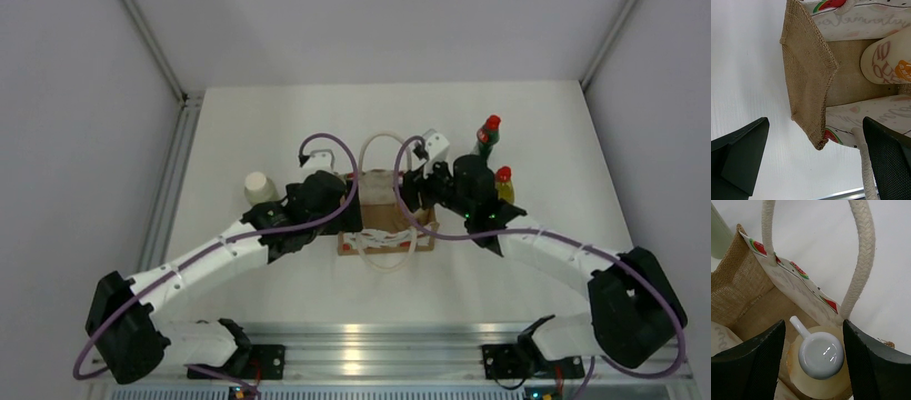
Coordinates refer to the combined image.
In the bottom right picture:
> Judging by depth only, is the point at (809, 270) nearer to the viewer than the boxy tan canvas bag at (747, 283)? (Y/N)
N.
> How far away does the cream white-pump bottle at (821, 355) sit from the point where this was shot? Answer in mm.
103
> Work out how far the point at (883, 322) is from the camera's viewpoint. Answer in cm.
29.5
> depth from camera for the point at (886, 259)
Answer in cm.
34.9
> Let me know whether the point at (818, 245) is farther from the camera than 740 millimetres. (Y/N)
N.
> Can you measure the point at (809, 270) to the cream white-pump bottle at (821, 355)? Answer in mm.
264
